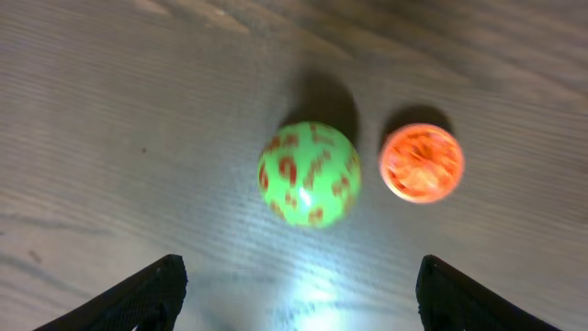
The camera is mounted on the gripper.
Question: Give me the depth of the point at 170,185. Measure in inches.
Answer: Approximately 9.5 inches.

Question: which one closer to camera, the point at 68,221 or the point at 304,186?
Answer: The point at 304,186.

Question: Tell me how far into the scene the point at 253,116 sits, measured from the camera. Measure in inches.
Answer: Approximately 8.9 inches.

